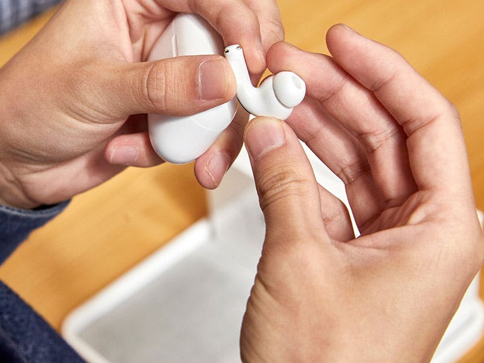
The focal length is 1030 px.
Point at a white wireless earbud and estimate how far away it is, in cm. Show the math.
Position in the image: (269, 89)
Endpoints: (225, 57), (295, 106)
Apparent size = √((295 − 225)² + (106 − 57)²) = 85 px
True size ≈ 2.5 cm
Depth = focal length × true size ÷ apparent size = 1030 × 2.5 ÷ 85 = 30.3 cm
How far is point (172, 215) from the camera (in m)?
0.406
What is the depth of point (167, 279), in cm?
38.6
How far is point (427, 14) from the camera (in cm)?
44.6
